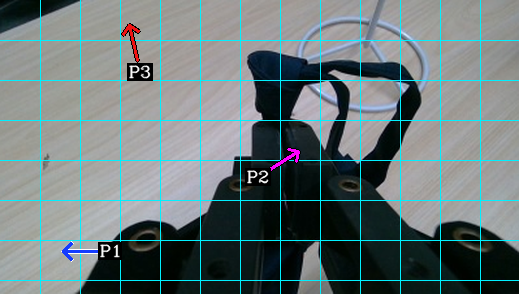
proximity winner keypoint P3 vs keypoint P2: keypoint P2
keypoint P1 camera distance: 0.22 m
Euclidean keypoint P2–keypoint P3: 0.35 m
